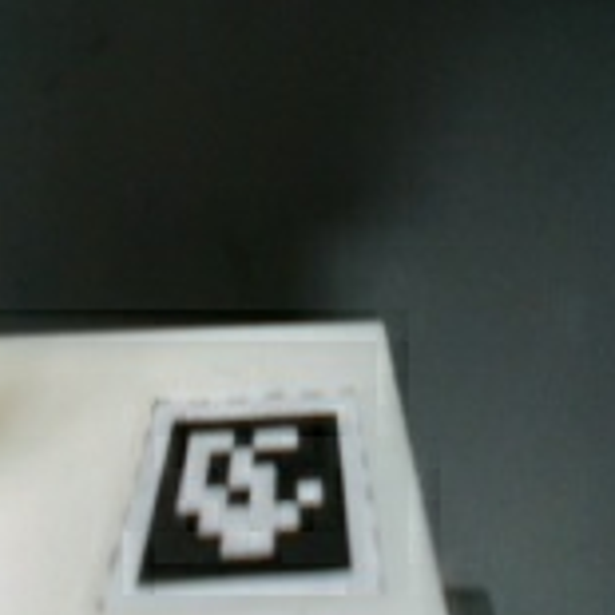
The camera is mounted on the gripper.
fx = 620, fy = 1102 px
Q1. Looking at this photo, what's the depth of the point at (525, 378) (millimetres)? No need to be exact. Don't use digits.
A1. one hundred eighteen millimetres

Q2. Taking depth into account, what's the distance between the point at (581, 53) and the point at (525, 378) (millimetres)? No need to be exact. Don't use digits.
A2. thirty-five millimetres

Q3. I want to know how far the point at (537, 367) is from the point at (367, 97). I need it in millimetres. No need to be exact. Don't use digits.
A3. forty-four millimetres

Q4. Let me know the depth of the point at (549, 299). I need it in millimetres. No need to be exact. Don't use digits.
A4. one hundred sixteen millimetres

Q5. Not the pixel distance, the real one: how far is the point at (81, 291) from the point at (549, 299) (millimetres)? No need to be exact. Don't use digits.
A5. eighty-seven millimetres

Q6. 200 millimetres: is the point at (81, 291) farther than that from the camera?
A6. no

